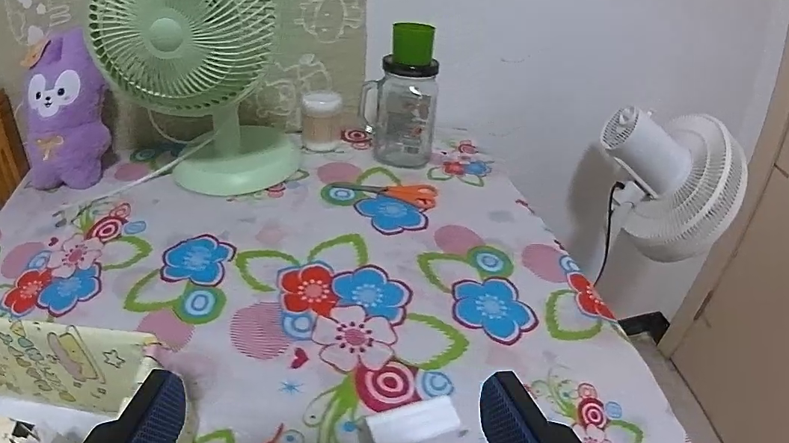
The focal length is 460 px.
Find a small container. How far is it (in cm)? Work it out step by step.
Position in the image: (320, 122)
Edge pixels: (321, 90), (321, 152)
Size in pixels = 152 - 90 = 62 px
Physical size ≈ 8.6 cm
Distance = focal length * physical size / size in pixels = 460 * 8.6 / 62 = 63.8 cm
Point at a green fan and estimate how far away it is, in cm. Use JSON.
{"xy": [185, 36], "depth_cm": 38.3}
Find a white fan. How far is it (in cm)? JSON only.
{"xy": [678, 185], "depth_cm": 60.5}
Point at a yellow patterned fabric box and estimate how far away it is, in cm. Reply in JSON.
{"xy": [36, 342], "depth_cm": 24.9}
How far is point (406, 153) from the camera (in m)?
0.580
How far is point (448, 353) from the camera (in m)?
0.358
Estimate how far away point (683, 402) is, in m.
1.061
